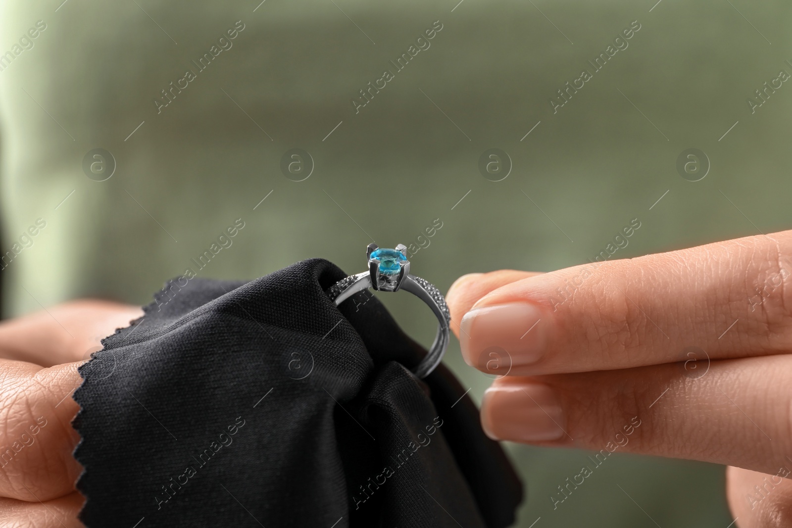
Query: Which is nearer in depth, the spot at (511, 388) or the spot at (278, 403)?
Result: The spot at (278, 403).
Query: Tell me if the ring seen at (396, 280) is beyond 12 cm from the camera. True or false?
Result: False.
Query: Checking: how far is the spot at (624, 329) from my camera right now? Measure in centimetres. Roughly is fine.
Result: 8 cm.
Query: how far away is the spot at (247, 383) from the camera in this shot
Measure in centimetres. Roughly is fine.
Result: 6 cm.
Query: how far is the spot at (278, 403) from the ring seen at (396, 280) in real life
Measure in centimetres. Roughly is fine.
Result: 2 cm.
